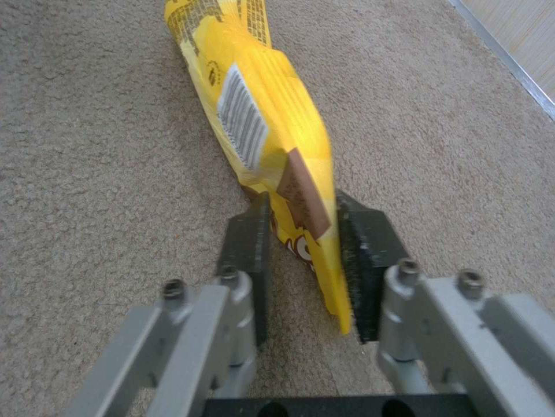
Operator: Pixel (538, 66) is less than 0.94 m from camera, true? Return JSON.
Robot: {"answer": true}
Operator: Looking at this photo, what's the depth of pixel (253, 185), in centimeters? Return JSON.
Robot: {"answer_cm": 15.3}
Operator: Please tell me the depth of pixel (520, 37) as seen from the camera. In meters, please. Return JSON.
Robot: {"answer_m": 0.399}
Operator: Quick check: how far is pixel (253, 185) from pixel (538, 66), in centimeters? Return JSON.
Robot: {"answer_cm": 46.5}
